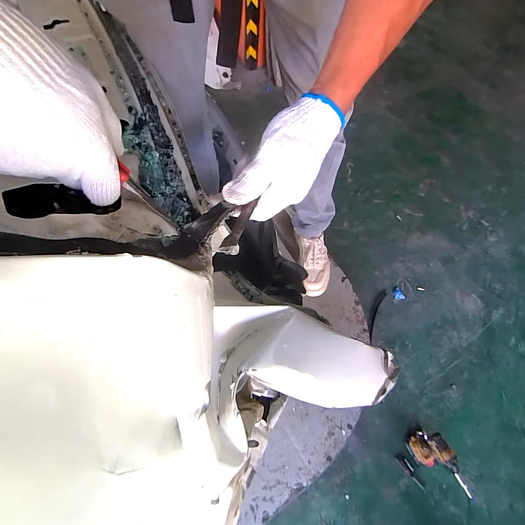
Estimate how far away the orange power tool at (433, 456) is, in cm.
116.9
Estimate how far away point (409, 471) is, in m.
1.23
